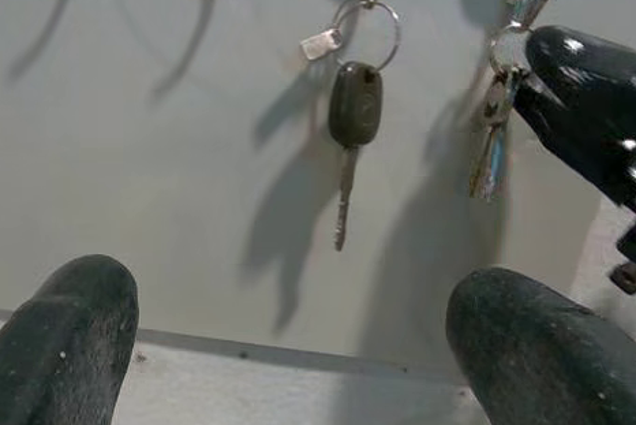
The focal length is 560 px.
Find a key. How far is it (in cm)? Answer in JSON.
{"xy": [355, 99], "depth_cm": 21.9}
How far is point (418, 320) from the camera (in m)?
0.271
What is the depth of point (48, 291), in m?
0.086
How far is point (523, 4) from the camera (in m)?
0.230
